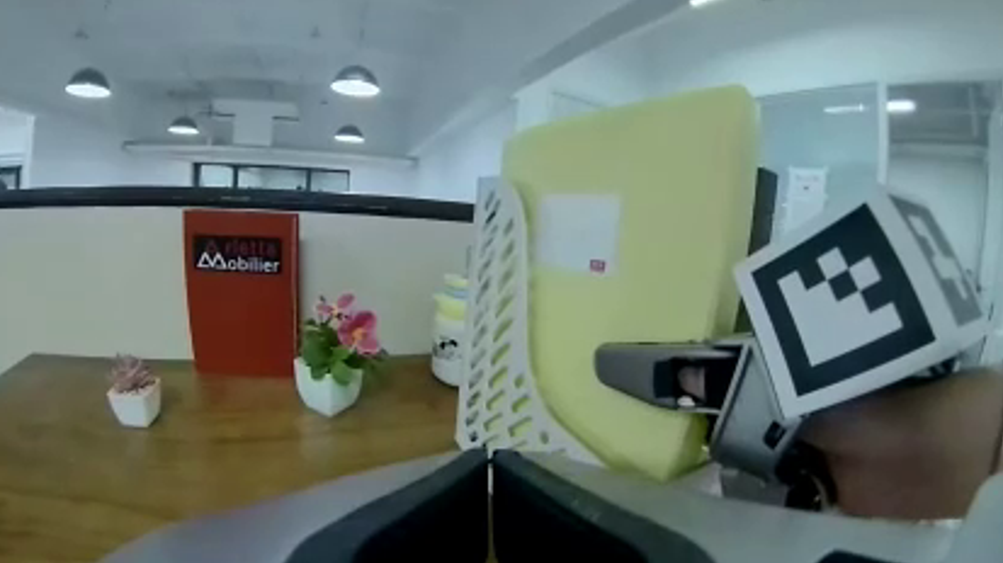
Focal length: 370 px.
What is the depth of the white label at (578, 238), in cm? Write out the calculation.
True size ≈ 5.6 cm
Opposite edges: (578, 195), (578, 270)
Size in the image = 270 - 195 = 75 px
Distance from the camera = focal length · true size / size in the image = 370 · 5.6 / 75 = 27.6 cm
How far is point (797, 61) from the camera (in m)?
2.12
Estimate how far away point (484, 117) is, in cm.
395.3
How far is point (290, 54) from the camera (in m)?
4.06
